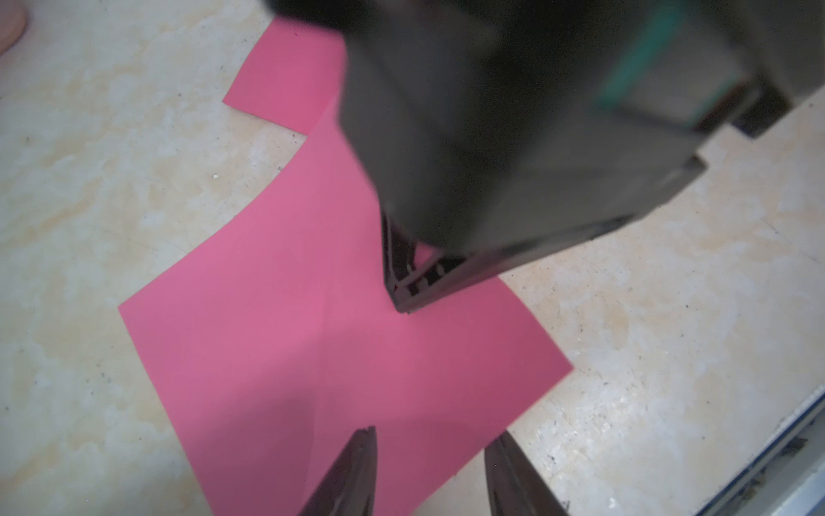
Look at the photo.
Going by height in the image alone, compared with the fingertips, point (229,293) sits higher.
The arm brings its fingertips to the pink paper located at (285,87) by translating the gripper 9.4 centimetres to the left, 10.2 centimetres up and 17.2 centimetres forward.
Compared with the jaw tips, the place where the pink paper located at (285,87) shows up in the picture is higher.
